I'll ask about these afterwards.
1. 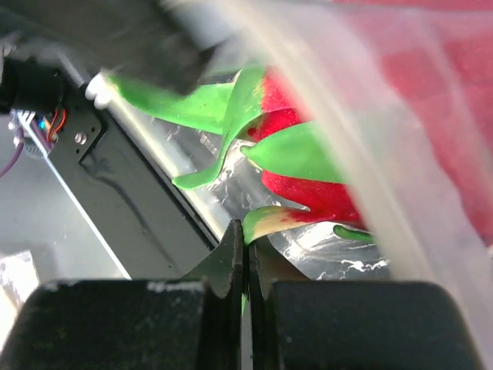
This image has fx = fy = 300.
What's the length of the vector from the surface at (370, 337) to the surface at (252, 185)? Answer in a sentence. The estimated distance from the surface at (252, 185) to the surface at (370, 337) is 293mm.
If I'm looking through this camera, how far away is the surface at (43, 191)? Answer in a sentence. The surface at (43, 191) is at a depth of 442mm.
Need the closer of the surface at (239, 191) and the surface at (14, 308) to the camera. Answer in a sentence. Between the surface at (239, 191) and the surface at (14, 308), the lens is nearest to the surface at (239, 191).
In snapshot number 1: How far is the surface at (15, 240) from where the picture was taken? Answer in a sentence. The distance between the lens and the surface at (15, 240) is 477mm.
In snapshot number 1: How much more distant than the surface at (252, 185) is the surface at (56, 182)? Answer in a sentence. The surface at (56, 182) sits deeper in the scene than the surface at (252, 185), by 108mm.
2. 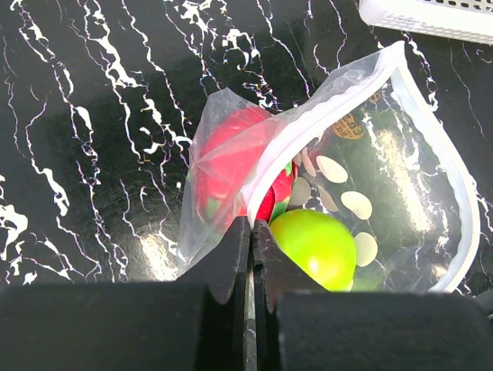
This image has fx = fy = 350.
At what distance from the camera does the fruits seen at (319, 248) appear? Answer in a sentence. The z-distance from the camera to the fruits seen at (319, 248) is 271mm.
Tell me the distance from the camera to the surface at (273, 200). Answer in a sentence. The z-distance from the camera to the surface at (273, 200) is 290mm.
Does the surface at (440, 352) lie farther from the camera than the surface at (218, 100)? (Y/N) N.
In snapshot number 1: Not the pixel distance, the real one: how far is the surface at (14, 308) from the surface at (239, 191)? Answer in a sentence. The distance of the surface at (14, 308) from the surface at (239, 191) is about 373mm.
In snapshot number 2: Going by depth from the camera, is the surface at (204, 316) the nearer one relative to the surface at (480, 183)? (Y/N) Y.
